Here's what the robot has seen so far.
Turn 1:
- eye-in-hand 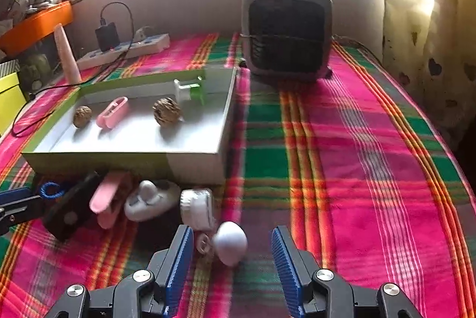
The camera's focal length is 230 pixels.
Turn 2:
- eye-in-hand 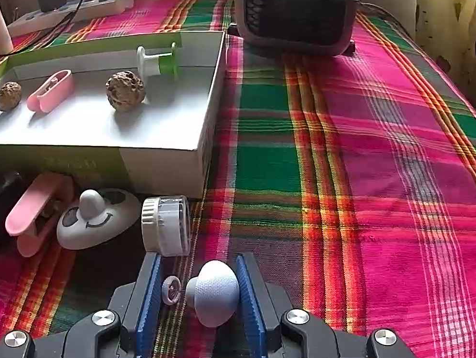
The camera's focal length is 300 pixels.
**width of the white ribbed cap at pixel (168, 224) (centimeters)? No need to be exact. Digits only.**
2

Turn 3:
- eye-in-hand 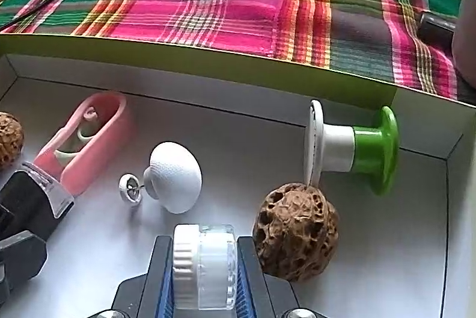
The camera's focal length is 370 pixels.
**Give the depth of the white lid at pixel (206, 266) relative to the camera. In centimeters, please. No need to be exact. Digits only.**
10

